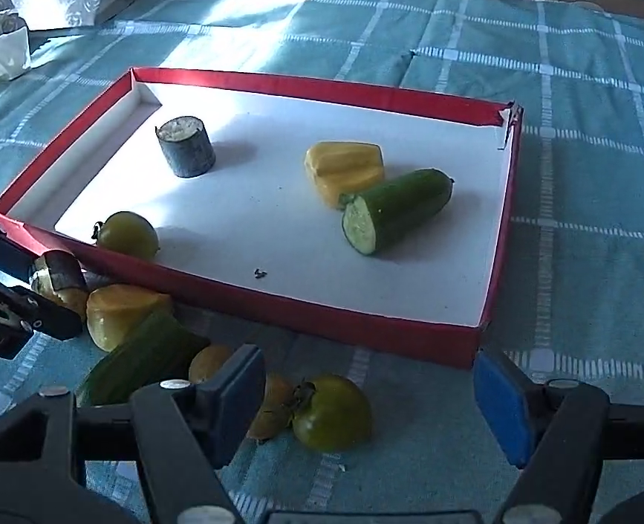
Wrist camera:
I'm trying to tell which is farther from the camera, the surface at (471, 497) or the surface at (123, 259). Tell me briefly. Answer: The surface at (123, 259), it's more distant.
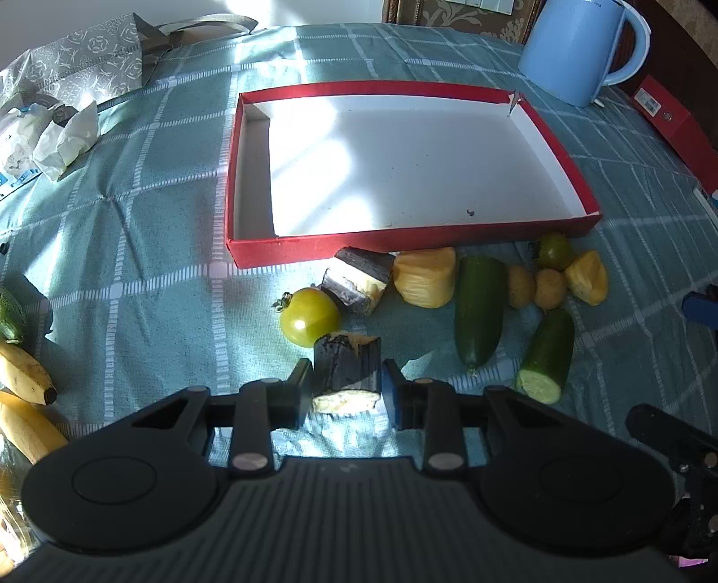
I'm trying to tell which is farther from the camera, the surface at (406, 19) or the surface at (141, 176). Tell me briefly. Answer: The surface at (406, 19), it's more distant.
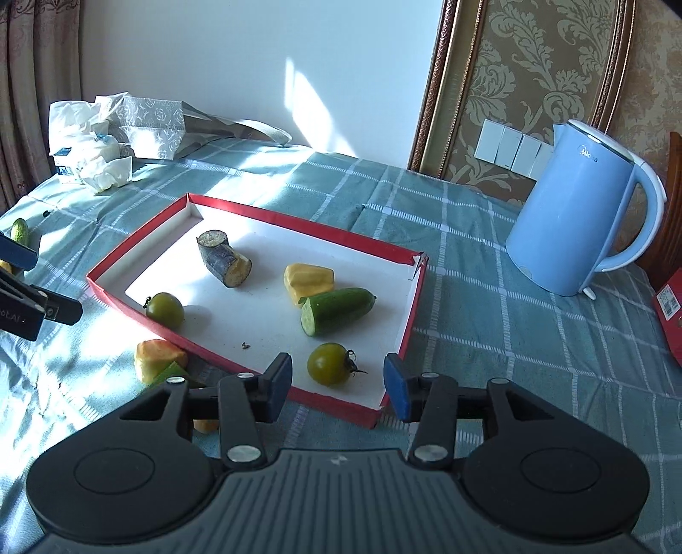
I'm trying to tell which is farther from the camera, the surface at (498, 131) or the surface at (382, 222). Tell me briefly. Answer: The surface at (498, 131), it's more distant.
